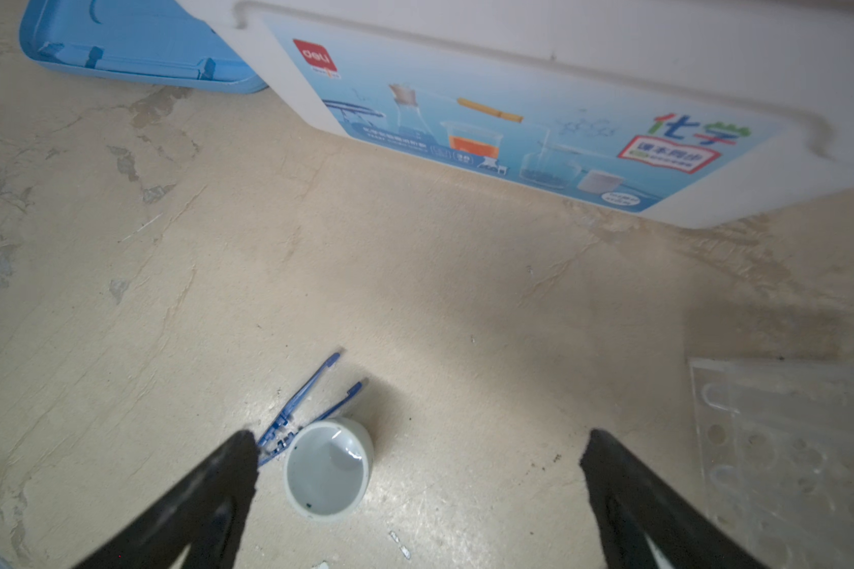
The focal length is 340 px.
> Is the white bin at column 717, row 81 sitting left or right of the fingertips?
right
> The white bin at column 717, row 81: how far in front of the fingers, along the direction the hand points (cm)? A rough figure will do. Write numbers in words.
four centimetres
